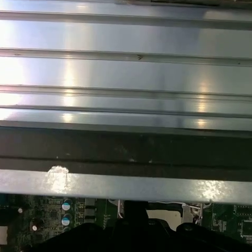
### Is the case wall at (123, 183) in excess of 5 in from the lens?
Nope.

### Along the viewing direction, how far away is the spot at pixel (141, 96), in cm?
23.4 cm.

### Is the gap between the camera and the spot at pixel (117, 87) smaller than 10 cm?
Nope.

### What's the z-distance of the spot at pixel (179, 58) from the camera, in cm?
23.1 cm.

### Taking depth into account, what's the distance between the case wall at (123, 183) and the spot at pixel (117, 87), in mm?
183 mm.

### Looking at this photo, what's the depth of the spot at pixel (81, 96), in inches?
9.1 in.

